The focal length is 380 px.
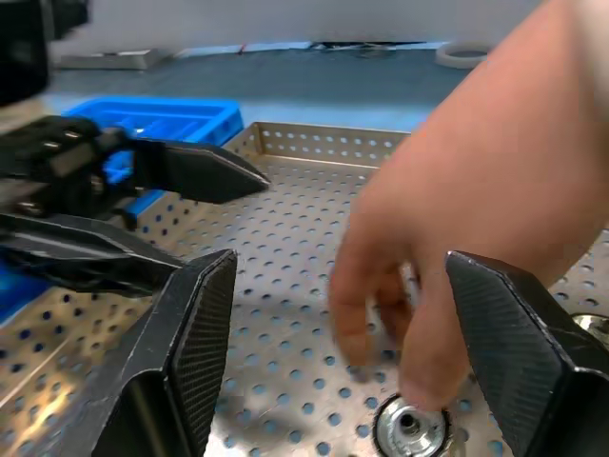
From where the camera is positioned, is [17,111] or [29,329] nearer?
[17,111]

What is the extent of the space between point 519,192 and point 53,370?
0.263 meters

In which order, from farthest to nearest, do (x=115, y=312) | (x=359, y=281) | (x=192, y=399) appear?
(x=115, y=312), (x=359, y=281), (x=192, y=399)

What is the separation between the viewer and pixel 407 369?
0.459 feet

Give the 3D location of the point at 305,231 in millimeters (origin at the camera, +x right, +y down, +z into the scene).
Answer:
(5, 1, 305)

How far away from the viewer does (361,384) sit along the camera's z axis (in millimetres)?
199

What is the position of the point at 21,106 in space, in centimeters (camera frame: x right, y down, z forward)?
(-10.7, -4.8, 14.2)

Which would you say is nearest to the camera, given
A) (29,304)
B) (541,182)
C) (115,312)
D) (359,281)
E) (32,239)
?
(541,182)

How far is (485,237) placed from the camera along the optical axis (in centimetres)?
10.7

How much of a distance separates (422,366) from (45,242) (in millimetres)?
135

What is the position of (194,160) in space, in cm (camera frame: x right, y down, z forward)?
(-4.8, -3.2, 17.1)

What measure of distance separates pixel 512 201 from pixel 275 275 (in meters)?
0.189

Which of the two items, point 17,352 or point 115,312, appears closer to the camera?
point 17,352

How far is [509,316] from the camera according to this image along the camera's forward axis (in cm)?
7.3

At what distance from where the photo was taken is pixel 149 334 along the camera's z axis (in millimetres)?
64

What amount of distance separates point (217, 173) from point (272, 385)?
0.118m

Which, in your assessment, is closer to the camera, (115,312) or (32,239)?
(32,239)

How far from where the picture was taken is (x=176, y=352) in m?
0.062

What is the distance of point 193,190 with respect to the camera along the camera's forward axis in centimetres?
18.1

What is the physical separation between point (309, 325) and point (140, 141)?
0.141 meters

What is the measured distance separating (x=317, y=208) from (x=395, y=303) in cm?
15.1

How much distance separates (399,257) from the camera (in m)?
0.144

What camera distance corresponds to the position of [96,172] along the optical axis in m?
0.164
